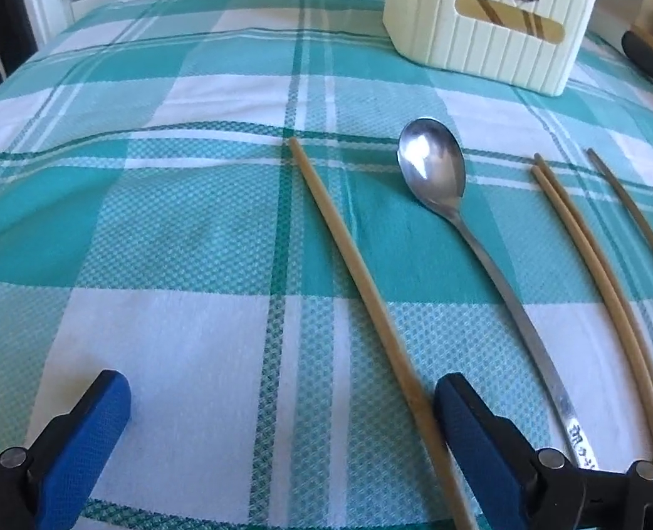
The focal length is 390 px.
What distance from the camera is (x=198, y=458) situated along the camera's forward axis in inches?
3.75

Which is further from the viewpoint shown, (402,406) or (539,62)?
(539,62)

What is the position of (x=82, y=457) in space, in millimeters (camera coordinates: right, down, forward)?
(-56, 46, 70)

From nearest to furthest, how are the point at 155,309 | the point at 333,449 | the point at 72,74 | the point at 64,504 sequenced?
the point at 64,504, the point at 333,449, the point at 155,309, the point at 72,74

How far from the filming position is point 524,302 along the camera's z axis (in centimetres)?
14.0

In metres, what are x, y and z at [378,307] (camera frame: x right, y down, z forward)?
(0.018, 0.014, 0.130)

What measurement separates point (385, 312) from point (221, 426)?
65 millimetres

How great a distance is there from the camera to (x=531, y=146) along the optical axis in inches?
8.26

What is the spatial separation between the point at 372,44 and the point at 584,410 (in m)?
0.289

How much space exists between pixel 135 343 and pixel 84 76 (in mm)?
235

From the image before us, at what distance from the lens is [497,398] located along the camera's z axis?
0.378 ft

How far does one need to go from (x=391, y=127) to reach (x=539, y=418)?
0.522ft

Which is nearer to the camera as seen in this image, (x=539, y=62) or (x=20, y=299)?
(x=20, y=299)

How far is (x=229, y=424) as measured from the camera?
103 millimetres

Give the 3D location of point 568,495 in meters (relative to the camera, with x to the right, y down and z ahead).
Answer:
(0.051, 0.046, 0.057)

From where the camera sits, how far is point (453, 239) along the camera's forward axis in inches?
6.12

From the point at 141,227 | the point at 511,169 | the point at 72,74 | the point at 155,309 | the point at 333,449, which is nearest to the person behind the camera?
the point at 333,449

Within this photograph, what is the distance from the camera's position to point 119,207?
0.485ft

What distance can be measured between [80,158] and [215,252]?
102 millimetres

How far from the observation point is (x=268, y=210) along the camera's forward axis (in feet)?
0.506

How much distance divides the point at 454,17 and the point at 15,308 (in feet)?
1.019

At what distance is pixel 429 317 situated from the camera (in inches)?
5.19

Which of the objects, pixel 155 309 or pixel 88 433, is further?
pixel 155 309
